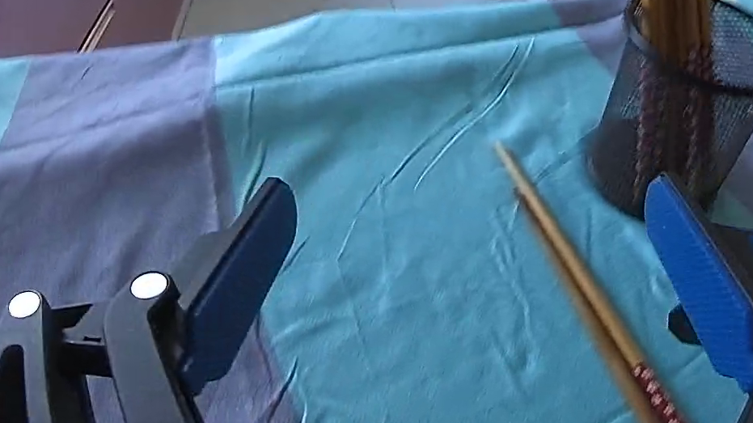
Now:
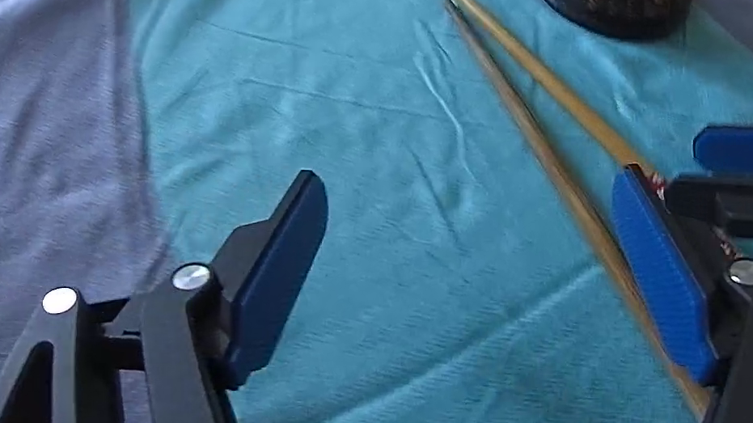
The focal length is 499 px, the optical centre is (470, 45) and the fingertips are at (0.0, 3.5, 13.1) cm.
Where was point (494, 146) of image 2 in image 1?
[553, 319]
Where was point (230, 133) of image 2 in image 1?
[335, 300]
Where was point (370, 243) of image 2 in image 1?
[454, 395]
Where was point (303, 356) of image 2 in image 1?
out of view
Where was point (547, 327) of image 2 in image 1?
out of view
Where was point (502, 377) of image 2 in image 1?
out of view
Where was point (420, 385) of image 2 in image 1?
out of view
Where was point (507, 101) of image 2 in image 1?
[564, 282]
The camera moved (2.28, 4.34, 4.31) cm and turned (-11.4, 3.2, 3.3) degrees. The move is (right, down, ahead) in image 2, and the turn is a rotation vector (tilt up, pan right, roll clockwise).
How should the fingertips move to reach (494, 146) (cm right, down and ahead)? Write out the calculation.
Same point in image 1: (553, 319)
Lens distortion: too large to triangulate
Depth ≈ 17.3 cm
Right of the camera = (x − centre x) × depth / focal length = (494 − 470) × 17.3 / 499 = 0.8 cm
Down from the camera = (y − centre y) × depth / focal length = (146 − 45) × 17.3 / 499 = 3.5 cm
Offset = (right, down, depth) − fingertips = (0.8, 3.5, 17.3) − (0.0, 3.5, 13.1) = (0.8, 0.0, 4.2) cm
Is that point where the fingertips would close? no
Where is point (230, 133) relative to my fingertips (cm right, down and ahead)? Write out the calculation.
Same point in image 1: (335, 300)
Lens distortion: too large to triangulate
Depth ≈ 16.4 cm
Right of the camera ≈ -8.7 cm
Down from the camera ≈ 3.2 cm
Offset = (right, down, depth) − fingertips = (-8.7, 3.2, 16.4) − (0.0, 3.5, 13.1) = (-8.7, -0.3, 3.3) cm
Is that point where the fingertips would close? no
